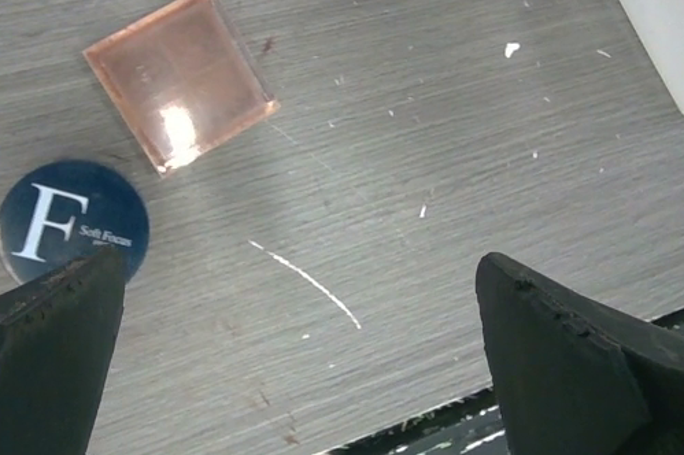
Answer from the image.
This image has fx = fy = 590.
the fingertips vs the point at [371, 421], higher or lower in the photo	higher
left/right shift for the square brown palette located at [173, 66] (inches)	left: 2.4
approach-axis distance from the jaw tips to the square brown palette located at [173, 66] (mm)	140
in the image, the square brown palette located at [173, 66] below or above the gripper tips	above
